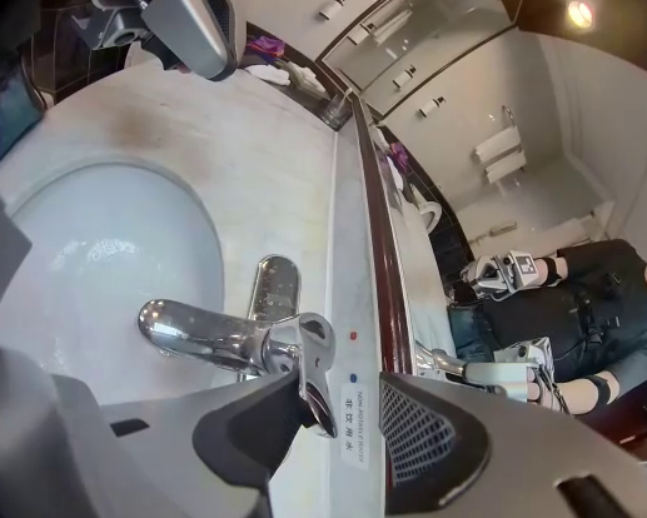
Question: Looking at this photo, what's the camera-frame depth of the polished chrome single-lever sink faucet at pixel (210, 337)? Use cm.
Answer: It's 11.6 cm away.

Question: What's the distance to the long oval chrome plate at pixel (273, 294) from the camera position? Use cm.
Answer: The camera is 24.8 cm from the long oval chrome plate at pixel (273, 294).

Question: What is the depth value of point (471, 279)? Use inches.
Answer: Close to 13.4 in.

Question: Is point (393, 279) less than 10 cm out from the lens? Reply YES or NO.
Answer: NO

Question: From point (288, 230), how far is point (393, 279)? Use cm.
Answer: It's about 18.9 cm.

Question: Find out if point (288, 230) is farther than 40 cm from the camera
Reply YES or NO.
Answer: NO

